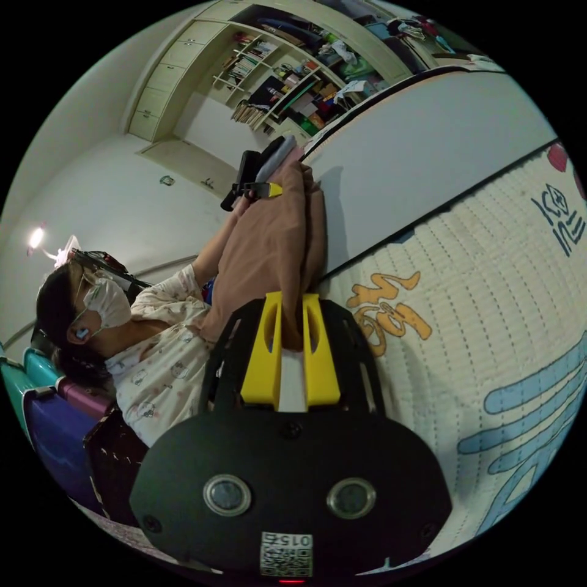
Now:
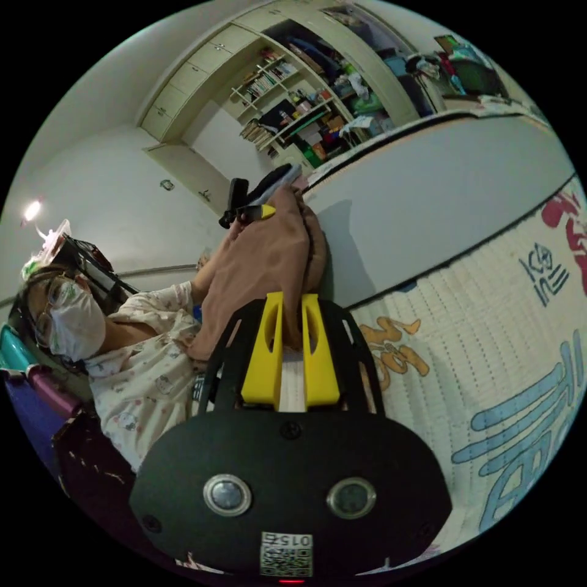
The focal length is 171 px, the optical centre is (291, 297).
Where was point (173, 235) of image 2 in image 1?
[182, 228]
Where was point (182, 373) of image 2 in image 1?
[196, 355]
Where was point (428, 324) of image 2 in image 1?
[429, 276]
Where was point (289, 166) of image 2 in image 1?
[282, 139]
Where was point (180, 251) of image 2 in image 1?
[191, 241]
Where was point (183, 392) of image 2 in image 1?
[199, 373]
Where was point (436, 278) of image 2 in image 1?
[437, 224]
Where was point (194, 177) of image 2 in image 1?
[193, 168]
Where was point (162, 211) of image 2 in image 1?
[167, 206]
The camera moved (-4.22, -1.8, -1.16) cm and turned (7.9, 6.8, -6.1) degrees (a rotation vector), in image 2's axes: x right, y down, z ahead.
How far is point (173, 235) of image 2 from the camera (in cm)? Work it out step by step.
Match in image 1: (182, 228)
Lens distortion: too large to triangulate
Estimated depth ≈ 212.3 cm
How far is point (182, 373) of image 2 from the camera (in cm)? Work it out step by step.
Match in image 1: (196, 355)
Lens distortion: too large to triangulate
Estimated depth ≈ 38.2 cm
